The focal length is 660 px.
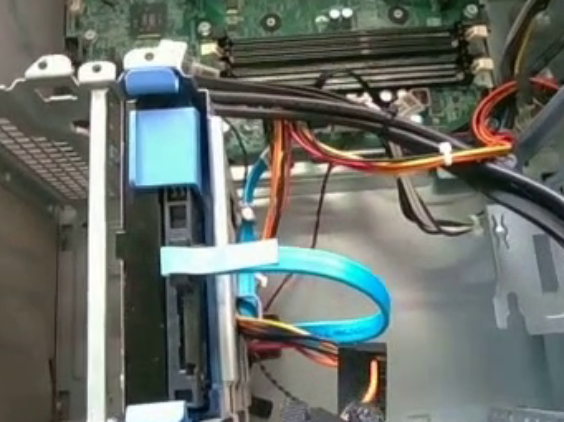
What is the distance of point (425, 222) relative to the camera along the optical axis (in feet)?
1.027

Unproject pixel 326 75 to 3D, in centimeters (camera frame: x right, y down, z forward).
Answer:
(2.5, -7.6, 36.3)

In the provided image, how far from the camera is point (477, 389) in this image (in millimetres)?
343

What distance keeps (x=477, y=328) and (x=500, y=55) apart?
0.159 metres

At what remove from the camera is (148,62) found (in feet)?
0.715

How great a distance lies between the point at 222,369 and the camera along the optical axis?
204 millimetres

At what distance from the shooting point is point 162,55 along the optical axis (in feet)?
0.718

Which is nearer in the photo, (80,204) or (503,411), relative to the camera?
(503,411)

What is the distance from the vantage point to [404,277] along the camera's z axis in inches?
14.16

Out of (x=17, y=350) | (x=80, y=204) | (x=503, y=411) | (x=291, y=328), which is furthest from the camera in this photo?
(x=80, y=204)

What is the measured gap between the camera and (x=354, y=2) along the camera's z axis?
0.381 m

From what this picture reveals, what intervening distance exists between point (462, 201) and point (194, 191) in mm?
194

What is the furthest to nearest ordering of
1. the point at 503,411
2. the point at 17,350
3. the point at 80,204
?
the point at 80,204, the point at 503,411, the point at 17,350

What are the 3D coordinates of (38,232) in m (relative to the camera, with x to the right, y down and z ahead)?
(-0.123, 0.011, 0.333)

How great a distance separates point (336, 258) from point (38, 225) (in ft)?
0.643

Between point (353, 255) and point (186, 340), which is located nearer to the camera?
point (186, 340)

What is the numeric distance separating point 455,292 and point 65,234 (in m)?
0.216

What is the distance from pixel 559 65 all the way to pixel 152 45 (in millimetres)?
238

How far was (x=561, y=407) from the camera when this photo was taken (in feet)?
1.057

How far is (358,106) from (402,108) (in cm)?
6.1

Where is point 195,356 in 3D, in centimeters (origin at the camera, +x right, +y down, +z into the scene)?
(-2.6, 4.4, 20.2)

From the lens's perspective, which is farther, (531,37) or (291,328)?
(531,37)

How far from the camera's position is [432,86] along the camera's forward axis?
365mm
